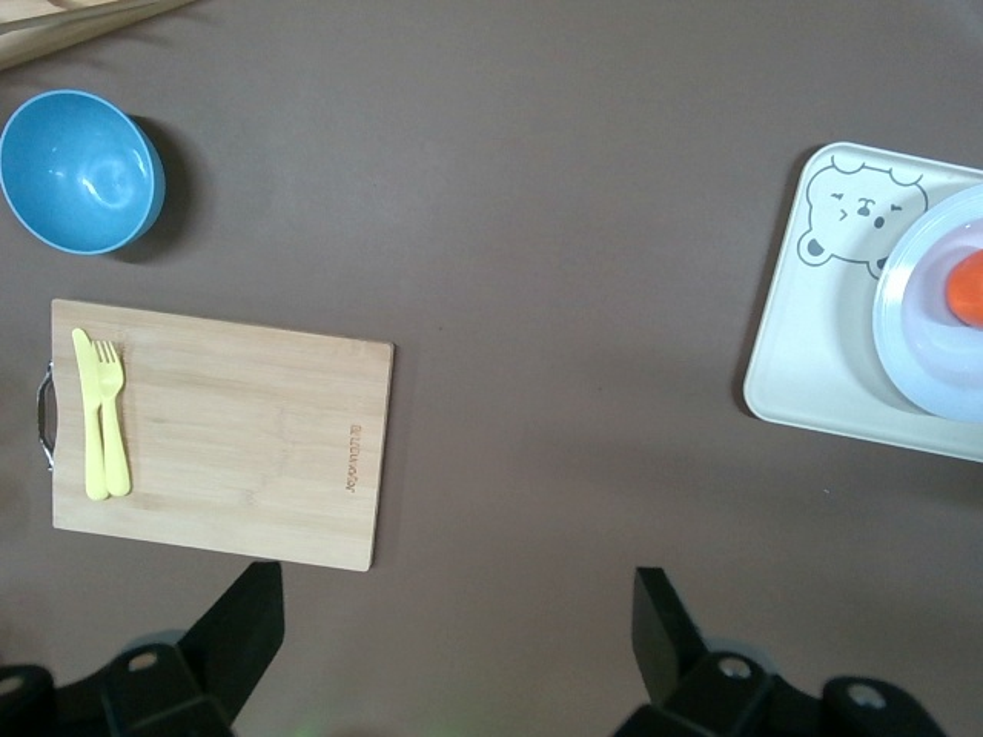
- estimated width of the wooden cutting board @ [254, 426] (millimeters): 326
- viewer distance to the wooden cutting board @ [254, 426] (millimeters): 585
